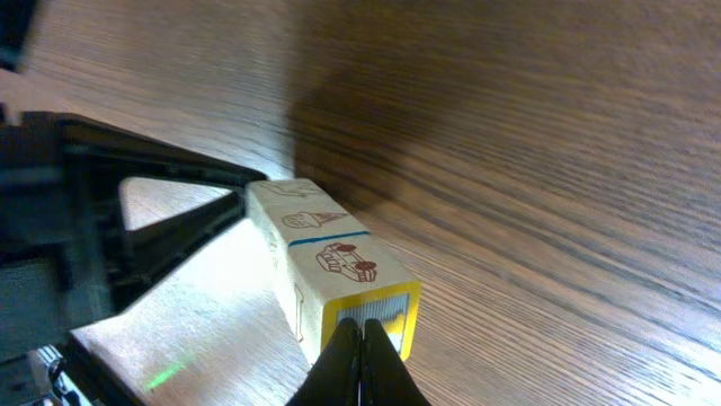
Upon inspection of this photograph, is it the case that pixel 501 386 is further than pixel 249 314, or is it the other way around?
pixel 249 314

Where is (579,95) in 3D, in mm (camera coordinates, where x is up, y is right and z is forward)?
(32, 68, 110)

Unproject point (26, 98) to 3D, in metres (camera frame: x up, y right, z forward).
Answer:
(0.098, -0.317, 0.347)

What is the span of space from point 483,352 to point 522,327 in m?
0.02

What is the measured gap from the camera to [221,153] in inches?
8.22

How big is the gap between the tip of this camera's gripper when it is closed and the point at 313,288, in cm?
1.7

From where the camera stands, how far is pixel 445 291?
0.15m

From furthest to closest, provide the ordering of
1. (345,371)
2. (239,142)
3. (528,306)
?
(239,142), (528,306), (345,371)

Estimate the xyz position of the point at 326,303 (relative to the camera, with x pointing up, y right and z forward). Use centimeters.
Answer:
(-2.6, -0.8, 9.2)

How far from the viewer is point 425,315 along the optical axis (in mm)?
160

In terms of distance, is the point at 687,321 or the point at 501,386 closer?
the point at 687,321

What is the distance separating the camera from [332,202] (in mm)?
150

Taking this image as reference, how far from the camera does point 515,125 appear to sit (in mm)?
122

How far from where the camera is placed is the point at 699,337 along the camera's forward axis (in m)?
0.11

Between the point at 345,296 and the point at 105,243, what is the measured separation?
89mm

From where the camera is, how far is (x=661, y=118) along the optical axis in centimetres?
10.1

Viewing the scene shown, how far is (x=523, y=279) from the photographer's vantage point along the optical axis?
13.3cm

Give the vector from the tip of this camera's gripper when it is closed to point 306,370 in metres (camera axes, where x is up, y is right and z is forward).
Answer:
(-0.065, -0.029, 0.120)

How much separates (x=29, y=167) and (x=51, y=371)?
484 millimetres

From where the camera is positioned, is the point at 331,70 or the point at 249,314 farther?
the point at 249,314

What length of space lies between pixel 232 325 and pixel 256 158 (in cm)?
12.3

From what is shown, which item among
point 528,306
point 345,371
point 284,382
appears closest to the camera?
point 345,371

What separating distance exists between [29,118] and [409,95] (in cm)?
13.0

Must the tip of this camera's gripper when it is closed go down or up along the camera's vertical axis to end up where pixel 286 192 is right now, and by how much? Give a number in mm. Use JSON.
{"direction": "up", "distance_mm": 39}

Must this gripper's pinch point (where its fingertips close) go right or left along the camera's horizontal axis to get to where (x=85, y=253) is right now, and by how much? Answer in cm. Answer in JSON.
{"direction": "left", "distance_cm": 8.5}

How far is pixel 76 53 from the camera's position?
10.77 inches

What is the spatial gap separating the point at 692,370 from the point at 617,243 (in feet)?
0.14
